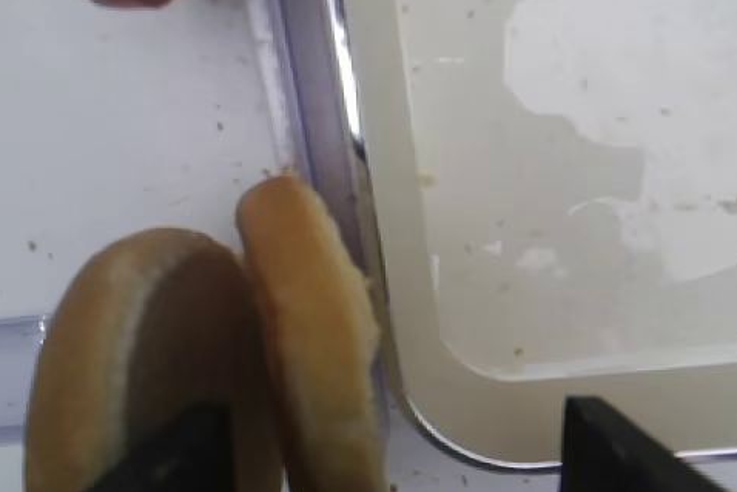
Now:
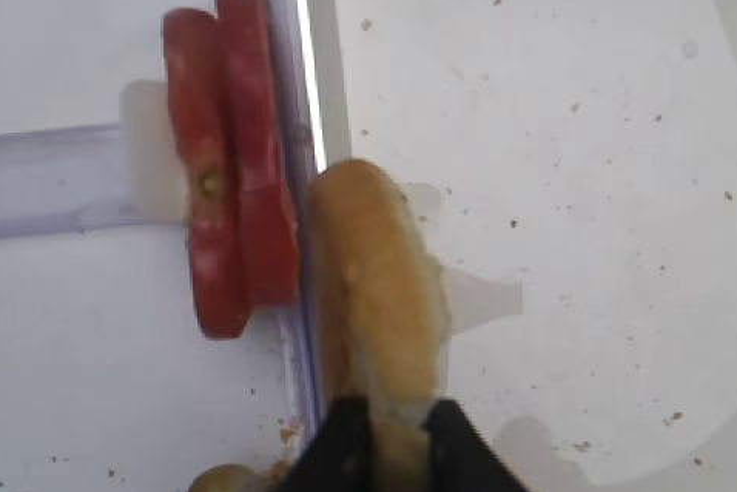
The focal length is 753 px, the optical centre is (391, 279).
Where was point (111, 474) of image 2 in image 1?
[33, 247]
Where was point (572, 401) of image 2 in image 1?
[724, 134]
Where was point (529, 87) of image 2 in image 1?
out of view
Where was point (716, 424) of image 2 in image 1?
out of view
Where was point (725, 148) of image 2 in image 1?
out of view
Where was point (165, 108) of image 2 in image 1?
out of view
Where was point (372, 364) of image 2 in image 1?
moved
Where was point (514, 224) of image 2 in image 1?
out of view
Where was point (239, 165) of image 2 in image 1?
out of view
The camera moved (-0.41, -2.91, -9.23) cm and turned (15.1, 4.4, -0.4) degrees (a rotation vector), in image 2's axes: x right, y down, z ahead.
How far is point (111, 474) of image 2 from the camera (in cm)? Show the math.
Match in image 1: (33, 247)
Lens distortion: small
Without the rotation = (33, 247) rotated by (-15.1, -4.4, 0.4) degrees = (-51, 448)
Parallax in x = -51 - 111 = -162 px
Pixels from centre = -51 - 391 = -442 px
Depth = (focal length * move right - pixels from centre * move ahead) / parallax = (753 * (-0.41) - (-442) * (-9.23)) / (-162) = (-308.73 - 4079.66) / (-162) = -4388.39 / (-162) = 27.1 cm
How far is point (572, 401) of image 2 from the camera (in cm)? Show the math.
Match in image 1: (724, 134)
Lens distortion: small
Without the rotation = (724, 134) rotated by (-15.1, -4.4, 0.4) degrees = (653, 338)
Parallax in x = 653 - 572 = 81 px
Pixels from centre = 653 - 391 = 262 px
Depth = (focal length * move right - pixels from centre * move ahead) / parallax = (753 * (-0.41) - 262 * (-9.23)) / 81 = (-308.73 - (-2418.26)) / 81 = 2109.53 / 81 = 26.0 cm
